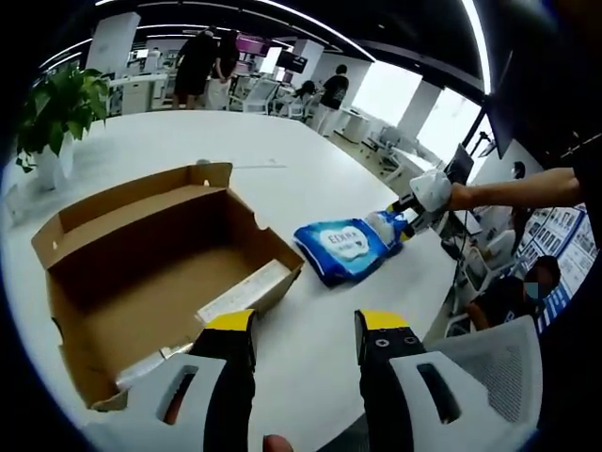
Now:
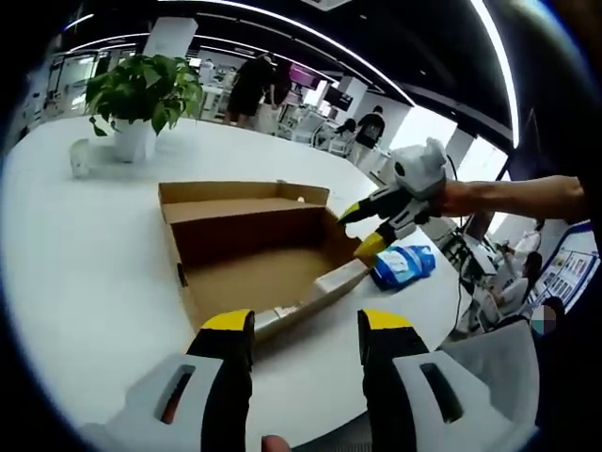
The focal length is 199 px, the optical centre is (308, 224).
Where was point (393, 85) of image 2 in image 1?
[351, 43]
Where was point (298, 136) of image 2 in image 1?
[250, 105]
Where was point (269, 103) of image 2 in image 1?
[217, 77]
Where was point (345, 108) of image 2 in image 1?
[300, 70]
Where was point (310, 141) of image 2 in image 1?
[265, 109]
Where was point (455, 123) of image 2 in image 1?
[420, 76]
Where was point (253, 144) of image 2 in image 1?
[181, 125]
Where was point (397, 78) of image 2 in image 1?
[355, 36]
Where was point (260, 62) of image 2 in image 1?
[201, 38]
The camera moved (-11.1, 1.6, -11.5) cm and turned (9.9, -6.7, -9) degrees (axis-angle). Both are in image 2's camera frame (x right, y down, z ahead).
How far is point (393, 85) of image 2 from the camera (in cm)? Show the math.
Match in image 1: (351, 43)
Lens distortion: too large to triangulate
Depth ~ 396.2 cm
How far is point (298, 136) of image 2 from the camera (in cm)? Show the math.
Match in image 1: (250, 105)
Lens distortion: too large to triangulate
Depth ~ 255.0 cm
